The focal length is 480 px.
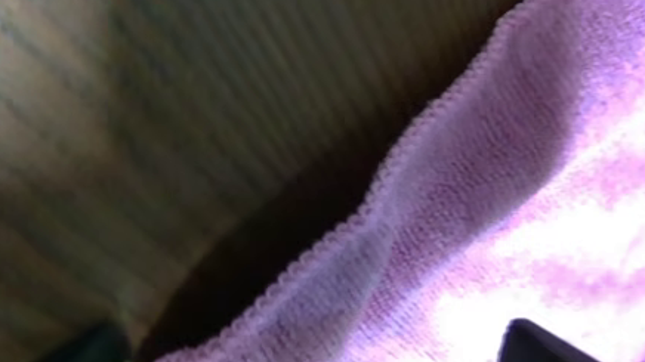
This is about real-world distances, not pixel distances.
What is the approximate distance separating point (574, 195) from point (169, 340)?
0.127 m

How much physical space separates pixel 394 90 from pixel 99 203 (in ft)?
0.212

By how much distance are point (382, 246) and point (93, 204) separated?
6.1 cm

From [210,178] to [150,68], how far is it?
24mm

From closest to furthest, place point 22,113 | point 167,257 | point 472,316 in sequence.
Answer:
point 22,113 < point 167,257 < point 472,316

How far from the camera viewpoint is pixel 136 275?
91 mm

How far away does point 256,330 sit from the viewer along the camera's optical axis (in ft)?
0.303

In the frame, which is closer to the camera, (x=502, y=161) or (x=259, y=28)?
(x=259, y=28)

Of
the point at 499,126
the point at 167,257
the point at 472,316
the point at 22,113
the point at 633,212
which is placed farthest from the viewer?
the point at 633,212

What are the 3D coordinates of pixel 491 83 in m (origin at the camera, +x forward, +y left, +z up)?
(0.115, -0.040, 0.023)

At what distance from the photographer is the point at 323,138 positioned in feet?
0.334

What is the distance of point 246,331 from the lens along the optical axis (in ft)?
0.300

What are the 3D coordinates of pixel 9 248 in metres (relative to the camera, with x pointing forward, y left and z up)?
(0.076, 0.051, -0.011)

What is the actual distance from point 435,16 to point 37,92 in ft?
0.259

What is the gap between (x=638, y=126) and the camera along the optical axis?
155 mm

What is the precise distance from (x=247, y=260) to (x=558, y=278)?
4.90 inches

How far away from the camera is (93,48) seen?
7.1 centimetres

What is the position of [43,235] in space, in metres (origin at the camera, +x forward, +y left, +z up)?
(0.078, 0.047, -0.009)

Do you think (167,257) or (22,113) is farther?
(167,257)

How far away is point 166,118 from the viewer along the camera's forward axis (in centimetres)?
8.2

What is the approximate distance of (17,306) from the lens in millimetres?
81

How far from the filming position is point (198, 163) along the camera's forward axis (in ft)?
0.291
